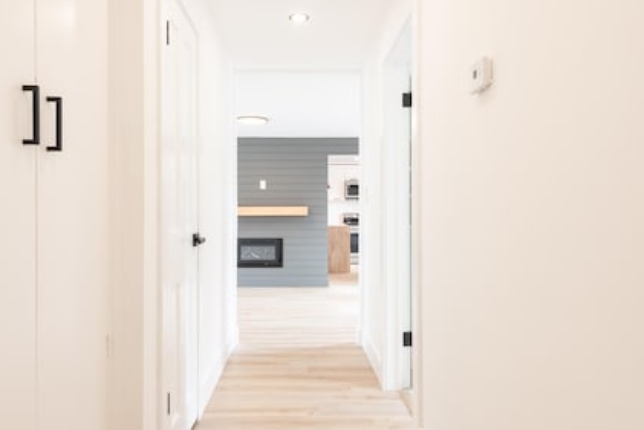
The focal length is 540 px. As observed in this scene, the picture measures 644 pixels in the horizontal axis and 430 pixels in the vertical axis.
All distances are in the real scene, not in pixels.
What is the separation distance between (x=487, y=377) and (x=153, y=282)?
1164mm

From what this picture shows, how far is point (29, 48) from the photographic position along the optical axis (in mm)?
1255

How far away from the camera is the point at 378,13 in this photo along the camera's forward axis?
332cm

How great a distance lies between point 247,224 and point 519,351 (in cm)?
722

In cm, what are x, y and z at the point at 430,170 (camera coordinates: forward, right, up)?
(226, 45, 18)

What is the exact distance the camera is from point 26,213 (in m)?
1.24

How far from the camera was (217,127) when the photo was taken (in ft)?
12.0

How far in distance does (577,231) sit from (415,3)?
5.49 feet

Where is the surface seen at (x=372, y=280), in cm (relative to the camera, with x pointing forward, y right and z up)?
(407, 37, -49)

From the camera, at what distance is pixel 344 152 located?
847cm

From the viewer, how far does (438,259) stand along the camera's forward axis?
7.02ft

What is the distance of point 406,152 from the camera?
346 cm

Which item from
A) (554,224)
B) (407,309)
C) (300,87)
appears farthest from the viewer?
(300,87)

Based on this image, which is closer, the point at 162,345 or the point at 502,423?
the point at 502,423

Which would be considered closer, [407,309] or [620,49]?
[620,49]

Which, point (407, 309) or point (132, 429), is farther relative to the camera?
point (407, 309)

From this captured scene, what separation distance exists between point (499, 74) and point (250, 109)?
16.8ft

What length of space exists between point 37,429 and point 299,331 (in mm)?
3898

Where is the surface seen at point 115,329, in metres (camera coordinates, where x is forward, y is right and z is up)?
(1.81, -0.70, -0.39)

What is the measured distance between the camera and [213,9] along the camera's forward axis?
323 cm

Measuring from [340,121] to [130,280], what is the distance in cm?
562

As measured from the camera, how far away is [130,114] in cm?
184

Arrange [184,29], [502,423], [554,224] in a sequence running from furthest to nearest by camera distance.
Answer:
[184,29] > [502,423] > [554,224]
